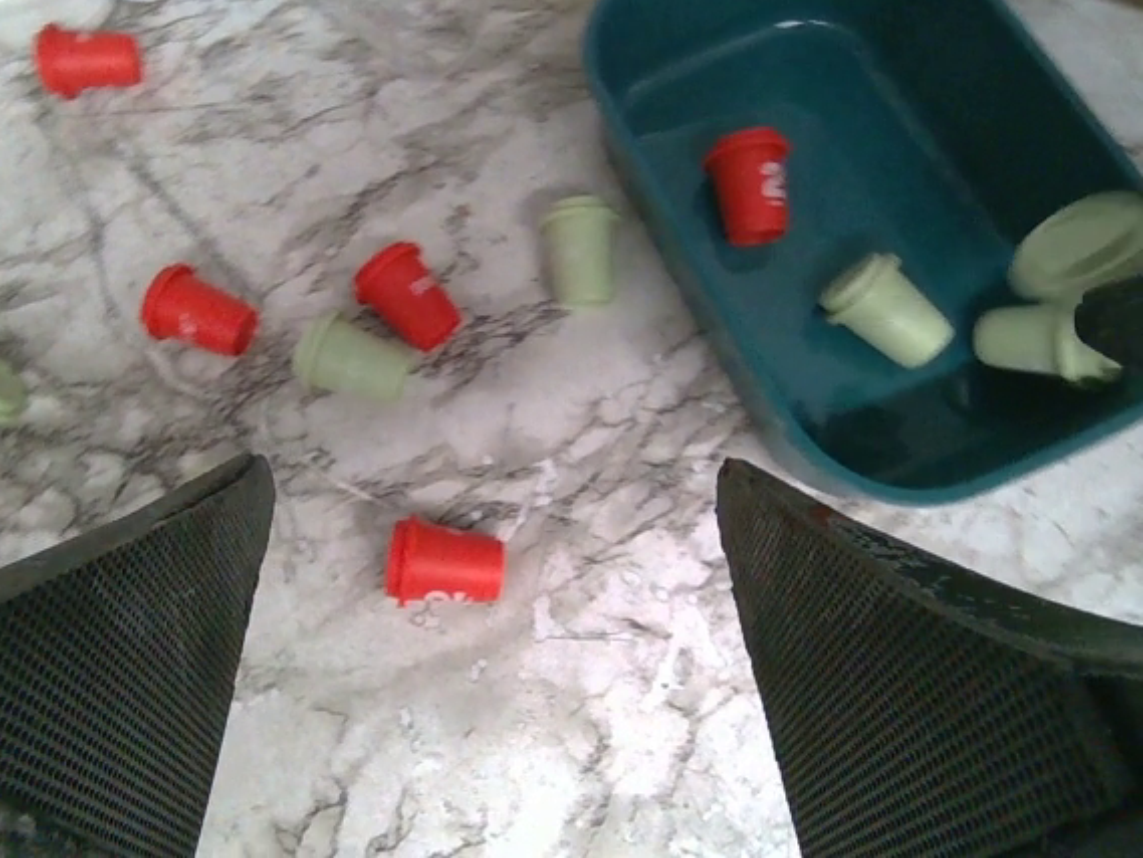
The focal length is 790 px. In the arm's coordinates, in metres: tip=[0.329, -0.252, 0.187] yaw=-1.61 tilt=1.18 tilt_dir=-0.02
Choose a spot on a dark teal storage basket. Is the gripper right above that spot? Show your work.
Dark teal storage basket: at (832, 23)
Spot straight below the gripper: (505, 551)
Error right in the image ~ 0.159 m
Error up in the image ~ 0.249 m
Image right, in the arm's axes = (cos(yaw), sin(yaw)) = (cos(-1.61), sin(-1.61)) = (-0.039, -0.999)
Image up, in the arm's axes = (-sin(yaw), cos(yaw)) = (0.999, -0.039)
Move = error right * image right + error up * image up = 0.159 * (-0.039, -0.999) + 0.249 * (0.999, -0.039) = (0.243, -0.169) m
Goal = tip + move = (0.329, -0.252) + (0.243, -0.169) = (0.572, -0.421) m
Length of the move = sqrt(0.243**2 + (-0.169)**2) = 0.296 m
Lined up (within 0.02 m)? 0.296 >= 0.02, so no
